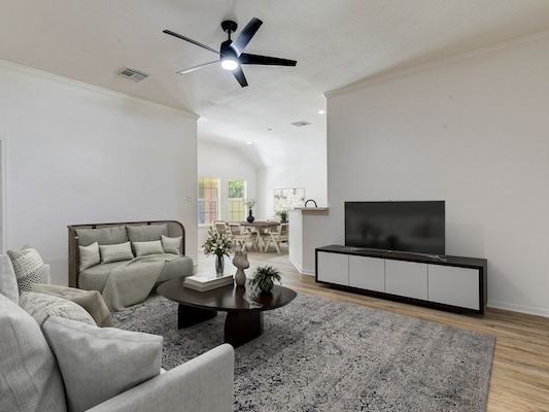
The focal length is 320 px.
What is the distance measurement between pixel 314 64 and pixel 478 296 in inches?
126

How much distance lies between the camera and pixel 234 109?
5.88m

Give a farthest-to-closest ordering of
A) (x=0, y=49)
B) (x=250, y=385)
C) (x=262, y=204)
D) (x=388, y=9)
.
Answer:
(x=262, y=204) → (x=0, y=49) → (x=388, y=9) → (x=250, y=385)

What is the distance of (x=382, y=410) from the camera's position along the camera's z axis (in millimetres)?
1843

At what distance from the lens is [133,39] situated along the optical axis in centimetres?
332

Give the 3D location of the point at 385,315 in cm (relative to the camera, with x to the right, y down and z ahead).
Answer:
(115, 114, 331)

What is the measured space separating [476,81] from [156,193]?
492 centimetres

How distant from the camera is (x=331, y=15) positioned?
2971mm

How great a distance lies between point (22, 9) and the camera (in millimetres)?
2779

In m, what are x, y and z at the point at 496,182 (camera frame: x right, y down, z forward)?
(2.51, -0.26, 3.63)

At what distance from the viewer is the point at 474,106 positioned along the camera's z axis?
376 centimetres

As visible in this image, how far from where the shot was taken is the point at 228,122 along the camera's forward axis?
22.2ft

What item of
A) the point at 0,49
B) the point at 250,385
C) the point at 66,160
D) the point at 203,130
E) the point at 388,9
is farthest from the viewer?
the point at 203,130

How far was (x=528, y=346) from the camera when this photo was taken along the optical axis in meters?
2.67

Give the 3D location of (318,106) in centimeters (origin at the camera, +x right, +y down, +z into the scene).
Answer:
(79, -178, 566)

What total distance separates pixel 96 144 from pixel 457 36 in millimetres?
4880

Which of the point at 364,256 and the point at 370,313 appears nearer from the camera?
the point at 370,313

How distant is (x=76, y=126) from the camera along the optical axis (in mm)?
4452

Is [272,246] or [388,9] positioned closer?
[388,9]

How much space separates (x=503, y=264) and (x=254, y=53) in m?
3.71

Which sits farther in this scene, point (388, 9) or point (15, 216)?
point (15, 216)

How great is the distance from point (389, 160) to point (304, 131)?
3416mm

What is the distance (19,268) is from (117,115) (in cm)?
332
